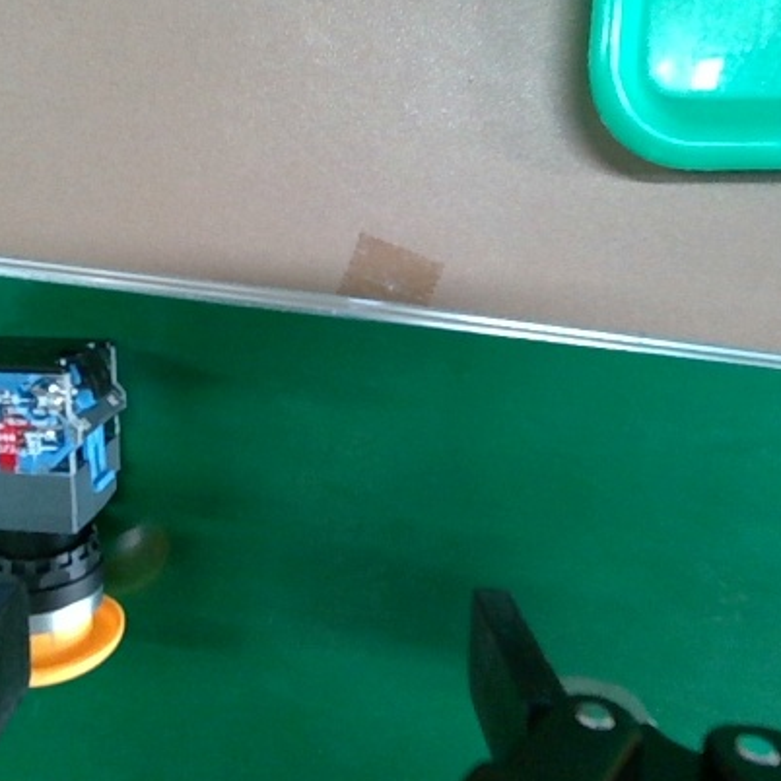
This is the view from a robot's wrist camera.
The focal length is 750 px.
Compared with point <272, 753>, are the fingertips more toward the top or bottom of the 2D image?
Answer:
top
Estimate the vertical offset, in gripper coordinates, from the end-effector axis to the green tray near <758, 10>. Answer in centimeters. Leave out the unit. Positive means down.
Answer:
-14.8
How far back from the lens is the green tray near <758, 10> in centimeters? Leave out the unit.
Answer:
22.0
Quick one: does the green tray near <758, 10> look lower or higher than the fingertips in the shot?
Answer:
higher
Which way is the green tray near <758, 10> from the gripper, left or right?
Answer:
right
